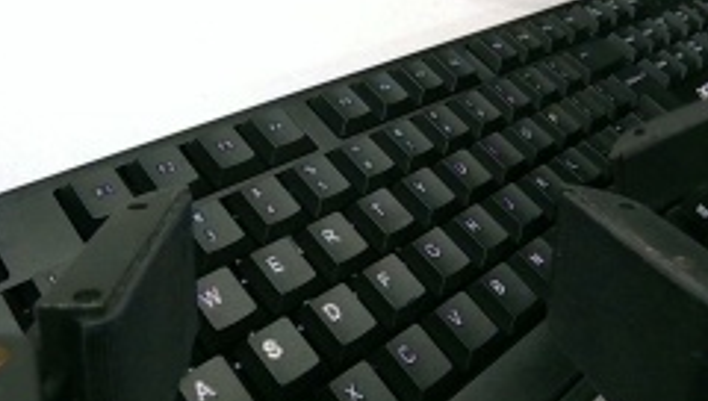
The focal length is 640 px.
(1) What's the distance to pixel column 435, row 33 from the camera position? Answer in a sentence.
Solution: The camera sees pixel column 435, row 33 at a depth of 30.0 centimeters.
(2) Find the depth of pixel column 48, row 355. Answer in a sentence.
Solution: Relative to the camera, pixel column 48, row 355 sits at a depth of 6.9 centimeters.
(3) Between pixel column 63, row 81 and pixel column 620, row 213, what's closest to the camera? Answer in a sentence.
Solution: Out of pixel column 63, row 81 and pixel column 620, row 213, closest to the camera is pixel column 620, row 213.
(4) farther from camera: pixel column 429, row 299 than pixel column 151, row 222? Answer yes or no.
Solution: Yes.
